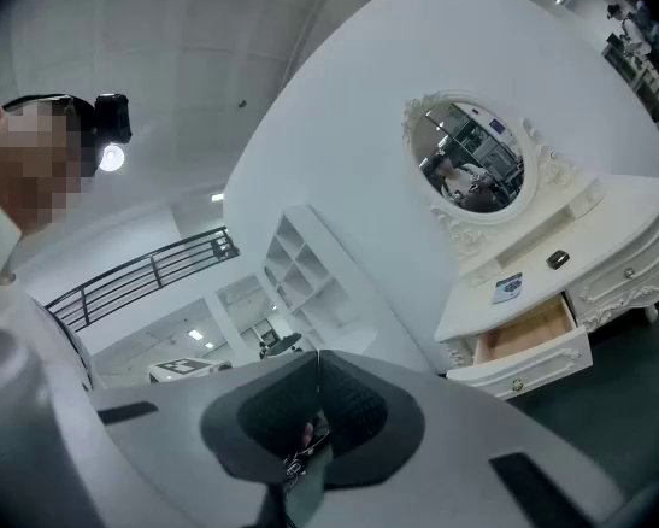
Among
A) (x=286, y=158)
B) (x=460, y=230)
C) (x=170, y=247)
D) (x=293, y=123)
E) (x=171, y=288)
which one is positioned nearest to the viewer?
(x=460, y=230)

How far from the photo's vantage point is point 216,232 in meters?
3.278

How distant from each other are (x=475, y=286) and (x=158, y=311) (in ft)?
11.868

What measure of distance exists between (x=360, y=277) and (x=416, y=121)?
104.0 centimetres

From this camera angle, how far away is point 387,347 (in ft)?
3.818

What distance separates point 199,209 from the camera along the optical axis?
3.788 meters

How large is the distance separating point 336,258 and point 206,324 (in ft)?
12.577

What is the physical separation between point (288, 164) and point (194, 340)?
428.8cm

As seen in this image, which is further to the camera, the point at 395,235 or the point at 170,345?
the point at 170,345

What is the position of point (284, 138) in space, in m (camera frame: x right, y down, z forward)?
(-0.380, -1.096, 1.360)

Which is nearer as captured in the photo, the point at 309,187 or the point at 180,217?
the point at 309,187

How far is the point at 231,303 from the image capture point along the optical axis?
12.296 ft

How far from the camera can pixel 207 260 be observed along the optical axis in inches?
120.63

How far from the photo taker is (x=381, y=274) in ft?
4.231

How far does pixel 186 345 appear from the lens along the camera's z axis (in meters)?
3.272

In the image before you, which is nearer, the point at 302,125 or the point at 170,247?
the point at 302,125

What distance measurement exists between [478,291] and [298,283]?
143.5cm

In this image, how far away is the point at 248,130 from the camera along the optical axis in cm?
376.9

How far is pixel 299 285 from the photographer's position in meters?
1.736

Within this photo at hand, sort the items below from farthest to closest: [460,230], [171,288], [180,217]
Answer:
[180,217] → [171,288] → [460,230]

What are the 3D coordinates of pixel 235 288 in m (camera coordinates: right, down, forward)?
(-1.803, 0.483, 3.237)

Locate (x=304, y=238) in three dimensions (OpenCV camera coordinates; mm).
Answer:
(-183, -187, 1296)

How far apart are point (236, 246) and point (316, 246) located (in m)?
2.555
